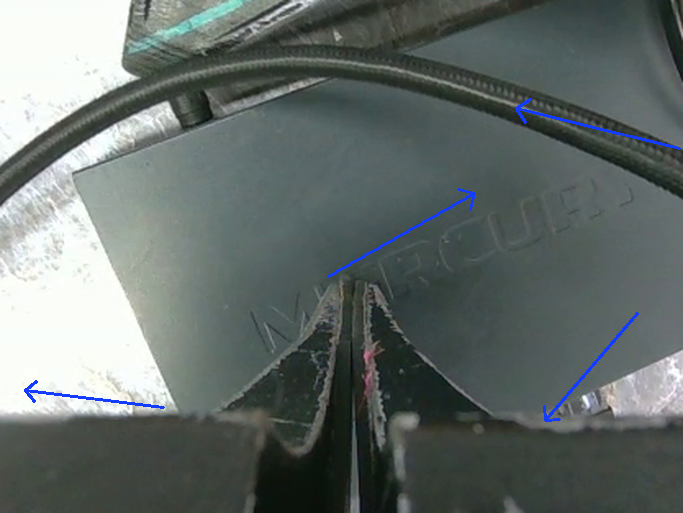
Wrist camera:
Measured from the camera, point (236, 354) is 15.8 centimetres away.
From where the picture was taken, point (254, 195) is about 15.1 centimetres away.
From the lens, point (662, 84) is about 16.2 centimetres away.
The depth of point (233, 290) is 15.4 centimetres.
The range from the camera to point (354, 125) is 15.0 centimetres.
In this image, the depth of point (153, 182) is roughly 14.9 centimetres.
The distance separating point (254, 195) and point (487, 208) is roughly 5.7 centimetres.
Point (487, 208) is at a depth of 15.8 centimetres.
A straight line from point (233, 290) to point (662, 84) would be 12.2 centimetres long.
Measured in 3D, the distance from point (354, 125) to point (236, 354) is 6.2 centimetres.
